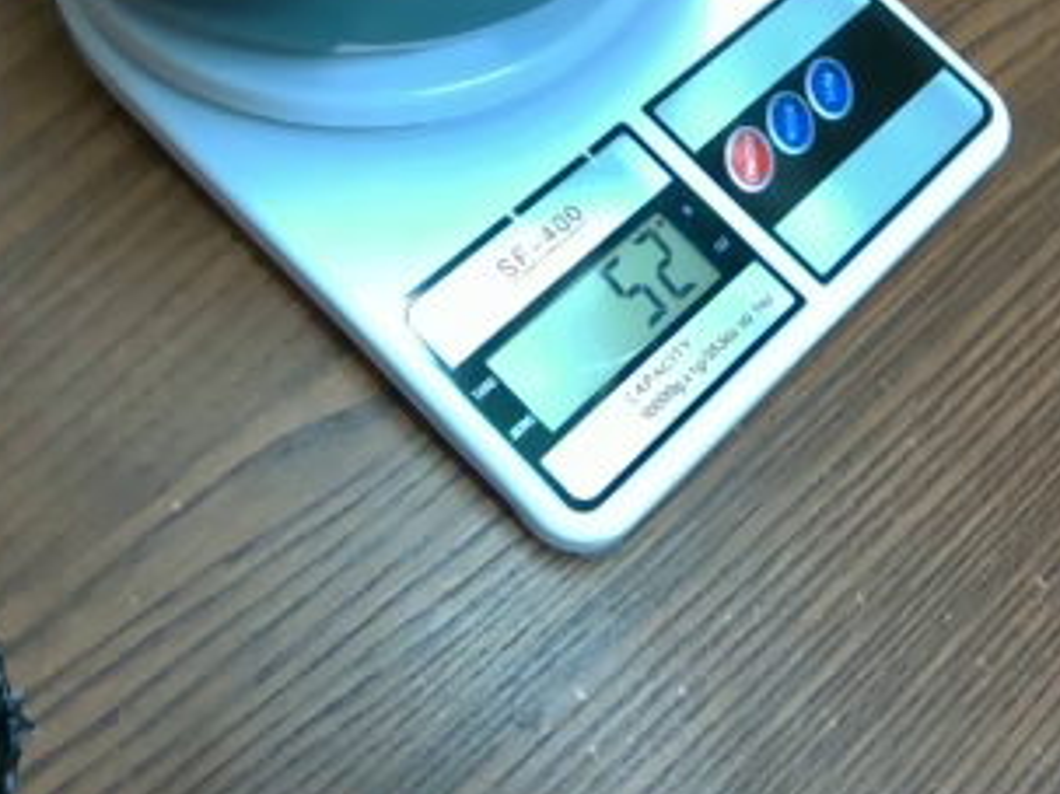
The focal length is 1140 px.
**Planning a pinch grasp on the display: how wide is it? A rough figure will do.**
2 centimeters

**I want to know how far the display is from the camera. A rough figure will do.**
23 centimeters

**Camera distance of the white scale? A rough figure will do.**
24 centimeters

